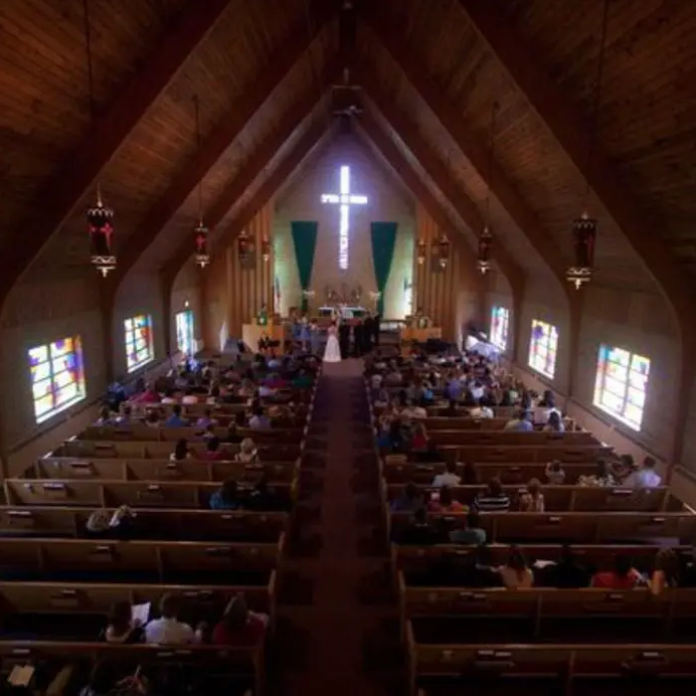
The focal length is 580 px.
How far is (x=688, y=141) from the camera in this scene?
268 inches

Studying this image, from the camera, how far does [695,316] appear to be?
9360mm

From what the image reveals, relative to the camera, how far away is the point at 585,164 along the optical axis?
8.47 metres

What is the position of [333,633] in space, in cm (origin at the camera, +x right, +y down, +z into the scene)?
(-16, 307, 628)

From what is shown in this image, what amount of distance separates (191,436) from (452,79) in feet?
26.7

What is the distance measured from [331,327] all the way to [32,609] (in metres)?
15.9

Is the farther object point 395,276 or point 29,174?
point 395,276

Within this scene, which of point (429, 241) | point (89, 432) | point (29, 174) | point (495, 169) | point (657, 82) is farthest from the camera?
point (429, 241)

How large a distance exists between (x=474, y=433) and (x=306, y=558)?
13.5ft

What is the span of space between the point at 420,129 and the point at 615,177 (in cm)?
699

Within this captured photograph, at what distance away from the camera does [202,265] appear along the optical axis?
12742mm

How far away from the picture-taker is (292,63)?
10703mm

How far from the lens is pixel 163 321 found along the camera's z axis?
17734 millimetres

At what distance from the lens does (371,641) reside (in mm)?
6152

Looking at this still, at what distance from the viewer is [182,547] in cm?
652

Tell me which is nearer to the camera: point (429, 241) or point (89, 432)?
point (89, 432)

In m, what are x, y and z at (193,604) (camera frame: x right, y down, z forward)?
(-1.47, 2.45, 5.57)

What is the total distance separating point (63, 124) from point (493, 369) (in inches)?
498

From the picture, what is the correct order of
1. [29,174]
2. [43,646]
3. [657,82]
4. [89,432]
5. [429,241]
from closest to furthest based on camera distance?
[43,646] → [657,82] → [29,174] → [89,432] → [429,241]

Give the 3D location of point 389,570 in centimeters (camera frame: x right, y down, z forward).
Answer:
(53, 282, 738)

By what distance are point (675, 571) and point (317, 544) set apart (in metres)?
4.37

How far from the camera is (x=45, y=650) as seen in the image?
15.5ft
